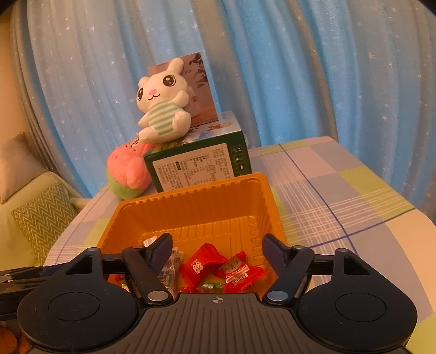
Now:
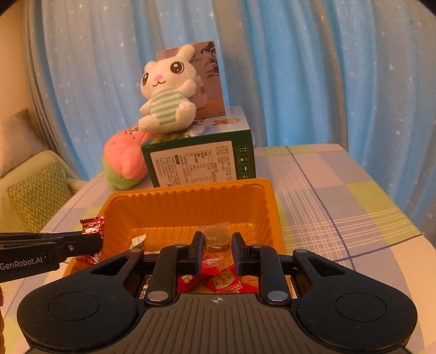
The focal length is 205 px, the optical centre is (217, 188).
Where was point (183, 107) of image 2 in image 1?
[179, 117]
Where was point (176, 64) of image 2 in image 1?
[168, 78]
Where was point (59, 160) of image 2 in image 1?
[60, 180]
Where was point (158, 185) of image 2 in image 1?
[162, 191]
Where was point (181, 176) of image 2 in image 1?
[183, 181]
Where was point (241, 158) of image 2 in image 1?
[237, 158]
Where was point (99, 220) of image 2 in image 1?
moved
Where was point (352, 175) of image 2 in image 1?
[343, 162]
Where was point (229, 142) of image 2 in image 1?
[224, 144]
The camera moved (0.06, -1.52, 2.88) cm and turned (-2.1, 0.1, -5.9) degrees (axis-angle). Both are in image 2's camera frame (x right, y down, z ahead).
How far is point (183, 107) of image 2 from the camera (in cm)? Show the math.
Match in image 1: (179, 117)
Lens distortion: too large to triangulate
Depth by eye: about 32.7 cm
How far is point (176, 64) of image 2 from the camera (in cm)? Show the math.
Match in image 1: (168, 78)
Lens distortion: too large to triangulate
Depth by eye: about 33.2 cm
